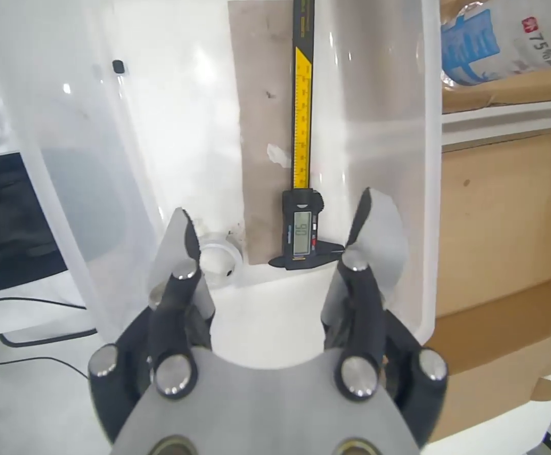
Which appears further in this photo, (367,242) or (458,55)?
(458,55)

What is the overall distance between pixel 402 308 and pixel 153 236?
20.7cm

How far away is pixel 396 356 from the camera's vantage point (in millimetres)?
74

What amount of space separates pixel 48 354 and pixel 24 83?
137.0cm

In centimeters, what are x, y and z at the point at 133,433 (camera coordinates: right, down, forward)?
(-3.0, 4.3, 5.0)

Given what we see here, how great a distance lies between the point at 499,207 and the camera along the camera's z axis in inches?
10.10

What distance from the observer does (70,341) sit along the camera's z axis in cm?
98.1

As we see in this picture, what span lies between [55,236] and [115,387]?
3.32 inches

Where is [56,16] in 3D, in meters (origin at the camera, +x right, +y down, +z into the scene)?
(-0.129, -0.124, 0.120)

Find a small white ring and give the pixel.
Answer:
[217,257]

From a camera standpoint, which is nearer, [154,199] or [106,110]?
[106,110]

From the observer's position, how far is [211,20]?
0.536ft

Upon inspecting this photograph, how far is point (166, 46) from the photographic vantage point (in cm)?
16.5

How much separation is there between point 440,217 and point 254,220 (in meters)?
0.191

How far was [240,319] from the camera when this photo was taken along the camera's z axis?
25.6cm

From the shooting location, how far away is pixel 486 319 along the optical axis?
0.282 metres

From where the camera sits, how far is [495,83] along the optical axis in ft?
0.682

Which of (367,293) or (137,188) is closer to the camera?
(367,293)
